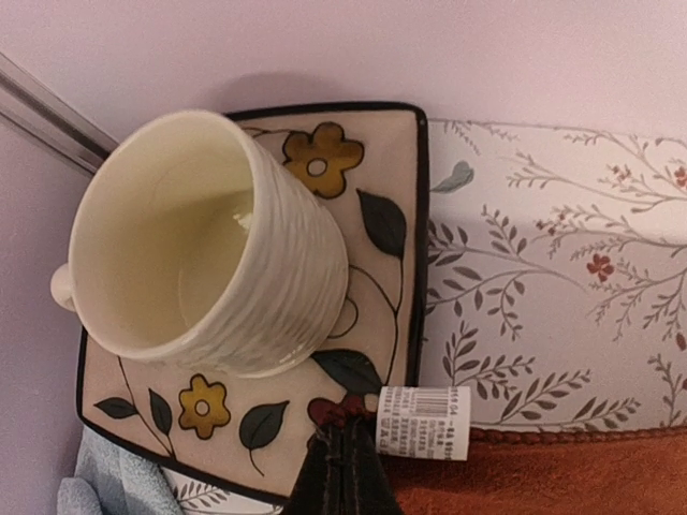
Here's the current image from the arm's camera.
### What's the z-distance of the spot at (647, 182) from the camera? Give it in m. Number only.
0.158

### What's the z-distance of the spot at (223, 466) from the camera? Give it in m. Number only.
0.156

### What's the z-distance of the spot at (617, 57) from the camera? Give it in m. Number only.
0.125

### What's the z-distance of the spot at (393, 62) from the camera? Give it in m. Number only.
0.168

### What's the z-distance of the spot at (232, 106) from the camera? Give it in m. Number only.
0.214

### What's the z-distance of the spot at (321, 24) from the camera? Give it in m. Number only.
0.148

